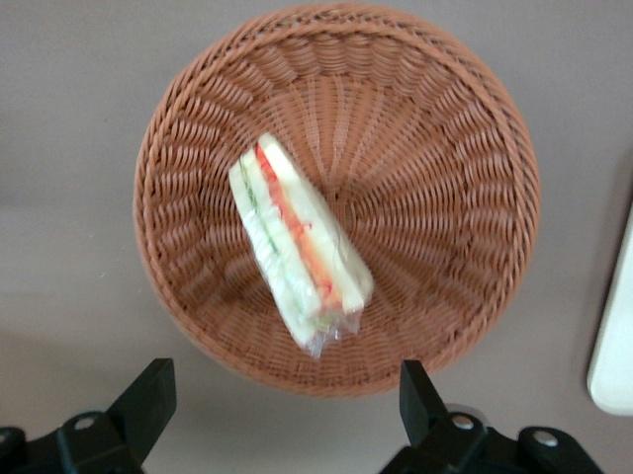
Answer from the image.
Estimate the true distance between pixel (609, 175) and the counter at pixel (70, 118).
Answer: 45 centimetres
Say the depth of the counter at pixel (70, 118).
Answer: 31 centimetres
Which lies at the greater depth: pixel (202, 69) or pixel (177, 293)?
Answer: pixel (177, 293)
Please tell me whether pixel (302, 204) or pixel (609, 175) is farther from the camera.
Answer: pixel (609, 175)
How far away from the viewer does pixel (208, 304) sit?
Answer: 32 centimetres
